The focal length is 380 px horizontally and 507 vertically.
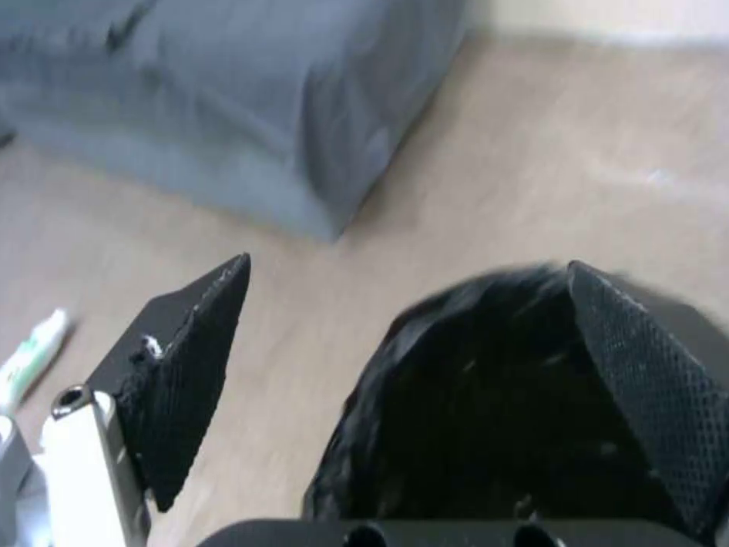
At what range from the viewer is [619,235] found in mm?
590

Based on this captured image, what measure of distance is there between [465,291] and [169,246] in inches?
29.81

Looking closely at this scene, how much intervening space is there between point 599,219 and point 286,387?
54.4 cm

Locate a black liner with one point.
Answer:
[489,396]

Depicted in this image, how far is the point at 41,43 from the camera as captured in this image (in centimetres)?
78.1

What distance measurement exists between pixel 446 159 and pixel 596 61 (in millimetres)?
435

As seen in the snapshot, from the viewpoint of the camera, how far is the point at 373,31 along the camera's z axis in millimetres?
575

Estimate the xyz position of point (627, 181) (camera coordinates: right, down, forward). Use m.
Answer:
(0.458, -0.120, 0.651)

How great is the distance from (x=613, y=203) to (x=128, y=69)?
861 mm

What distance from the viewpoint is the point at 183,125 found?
69.4 cm

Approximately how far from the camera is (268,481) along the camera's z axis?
492 millimetres

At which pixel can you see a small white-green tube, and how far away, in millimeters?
(34, 354), 665 millimeters

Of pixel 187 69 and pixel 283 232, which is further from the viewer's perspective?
pixel 283 232

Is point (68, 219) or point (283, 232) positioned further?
point (68, 219)

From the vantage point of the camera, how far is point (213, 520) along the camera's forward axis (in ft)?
1.567

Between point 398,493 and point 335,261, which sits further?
point 335,261

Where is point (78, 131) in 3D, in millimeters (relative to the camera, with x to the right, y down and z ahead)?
(-768, -287, 1008)

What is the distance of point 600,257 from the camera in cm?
57.7

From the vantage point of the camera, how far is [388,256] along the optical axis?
26.61 inches
